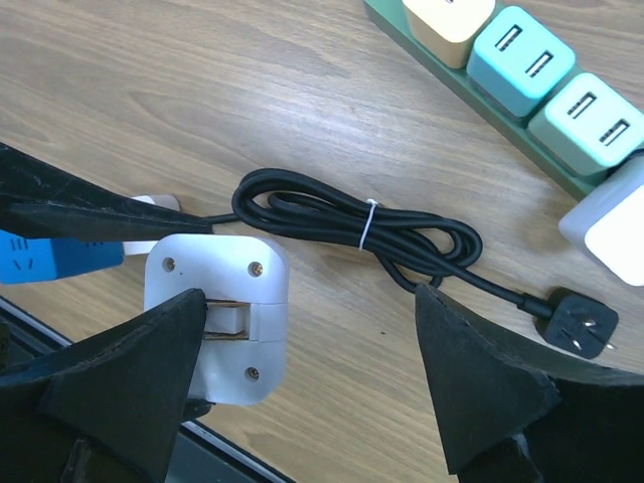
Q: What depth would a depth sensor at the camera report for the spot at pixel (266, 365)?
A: 146 mm.
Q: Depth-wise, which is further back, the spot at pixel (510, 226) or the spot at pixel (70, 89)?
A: The spot at pixel (70, 89).
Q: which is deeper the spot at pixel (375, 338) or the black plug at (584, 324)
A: The spot at pixel (375, 338).
